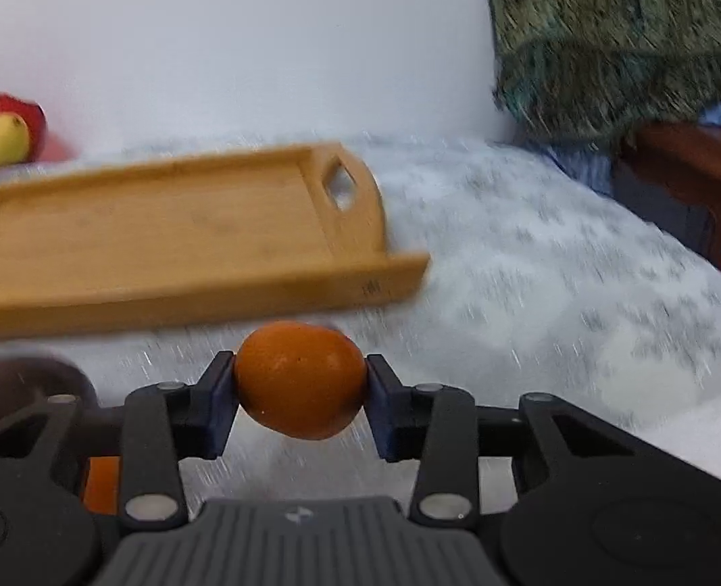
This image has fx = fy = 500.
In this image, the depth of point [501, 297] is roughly 27 centimeters.
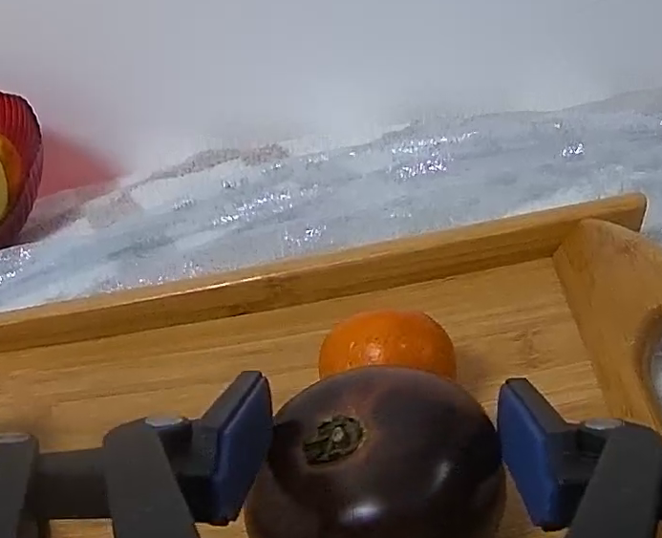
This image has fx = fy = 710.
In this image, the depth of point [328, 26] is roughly 56 centimeters.
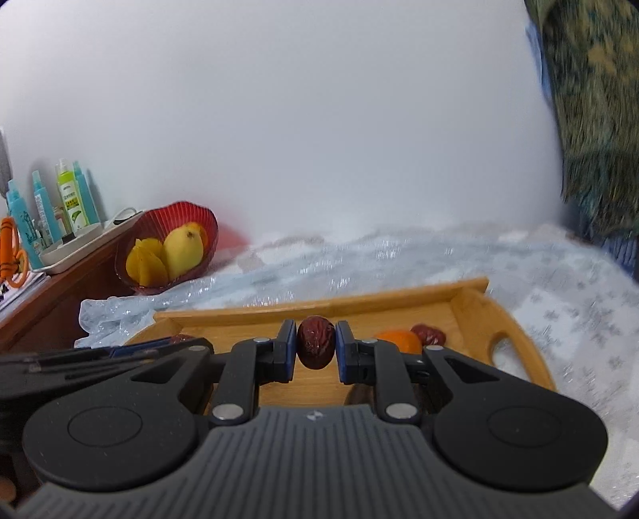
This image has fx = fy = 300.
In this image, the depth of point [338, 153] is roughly 54 centimeters.
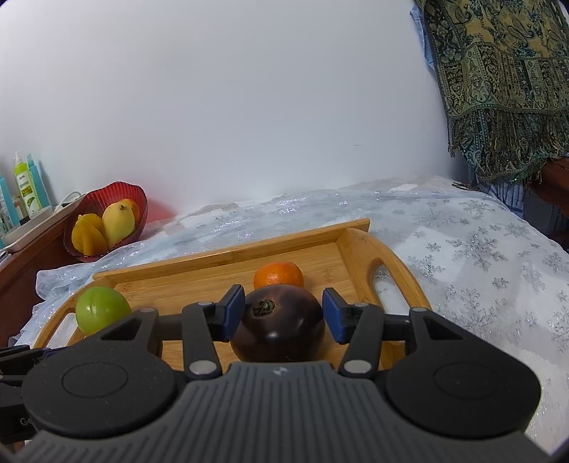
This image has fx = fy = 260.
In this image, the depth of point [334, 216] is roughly 39 centimeters.
